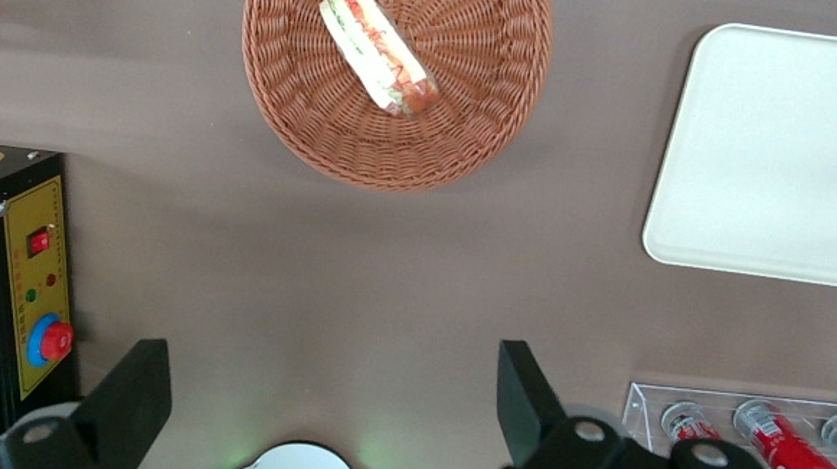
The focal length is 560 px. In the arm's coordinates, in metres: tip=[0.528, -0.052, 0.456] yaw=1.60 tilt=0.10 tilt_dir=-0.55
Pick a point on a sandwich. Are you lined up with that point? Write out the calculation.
Sandwich: at (376, 48)
Spot straight below the gripper: (389, 115)
Error right in the picture ≈ -0.008 m
Error up in the picture ≈ 0.073 m
Picture right, in the arm's axes = (cos(yaw), sin(yaw)) = (cos(1.60), sin(1.60)) = (-0.029, 1.000)
Picture up, in the arm's axes = (-sin(yaw), cos(yaw)) = (-1.000, -0.029)
Move = error right × picture right + error up × picture up = -0.008 × (-0.029, 1.000) + 0.073 × (-1.000, -0.029) = (-0.073, -0.010) m
Target = tip + move = (0.528, -0.052) + (-0.073, -0.010) = (0.455, -0.062) m
Length of the move = √((-0.073)² + (-0.010)²) = 0.074 m
Lined up (within 0.02 m)? 0.074 ≥ 0.02, so no
